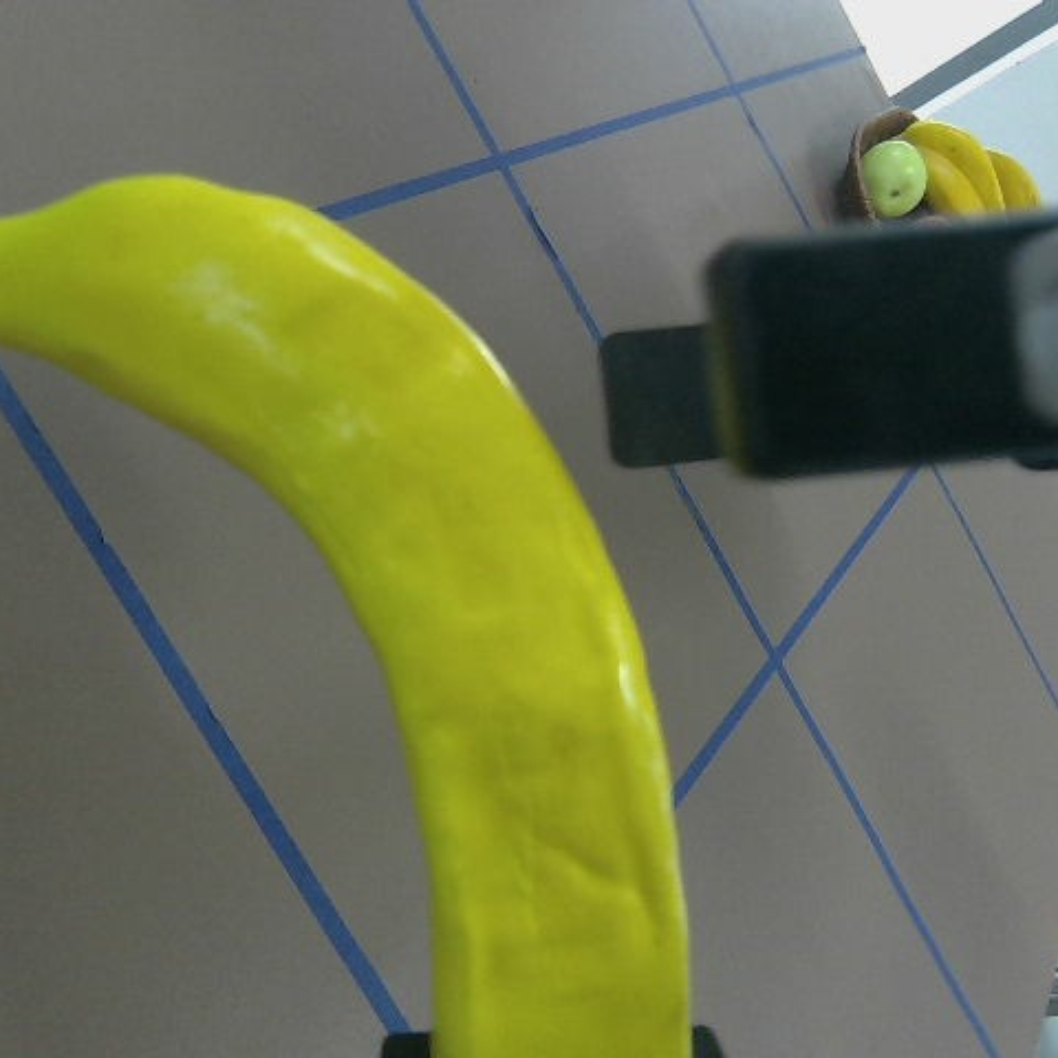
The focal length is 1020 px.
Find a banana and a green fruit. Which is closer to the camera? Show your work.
Banana: at (214, 307), depth: about 12.8 cm
Green fruit: at (895, 166), depth: about 102.3 cm
Compare the depths: 12.8 < 102.3
Closer: banana
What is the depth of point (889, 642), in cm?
85.2
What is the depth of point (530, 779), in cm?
13.1
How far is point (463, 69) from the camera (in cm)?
69.4
